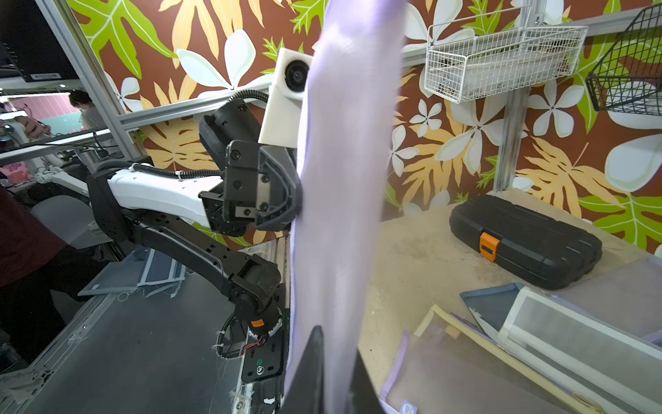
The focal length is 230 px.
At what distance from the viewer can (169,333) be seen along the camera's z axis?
1.698 feet

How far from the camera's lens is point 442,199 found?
787mm

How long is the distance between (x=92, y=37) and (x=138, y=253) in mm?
598

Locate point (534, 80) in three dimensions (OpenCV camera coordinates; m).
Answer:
(0.433, -0.249, 0.490)

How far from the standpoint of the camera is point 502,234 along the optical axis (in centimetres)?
47.9

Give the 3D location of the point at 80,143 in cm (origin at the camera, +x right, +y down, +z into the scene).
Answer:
(-67.9, -16.1, 63.0)

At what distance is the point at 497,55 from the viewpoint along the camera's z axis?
57.1 cm

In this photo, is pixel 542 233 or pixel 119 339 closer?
pixel 542 233

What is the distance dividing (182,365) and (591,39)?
1027 mm

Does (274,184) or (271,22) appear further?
(271,22)

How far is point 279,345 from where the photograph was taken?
0.43m

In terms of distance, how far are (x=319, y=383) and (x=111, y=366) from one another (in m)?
0.66

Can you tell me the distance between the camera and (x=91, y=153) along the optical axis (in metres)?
0.66

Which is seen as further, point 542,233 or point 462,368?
point 542,233

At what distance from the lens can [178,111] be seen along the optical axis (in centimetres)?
53.2

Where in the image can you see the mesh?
(343, 180)

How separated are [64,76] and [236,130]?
64.7 cm

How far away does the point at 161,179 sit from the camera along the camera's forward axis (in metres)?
0.33
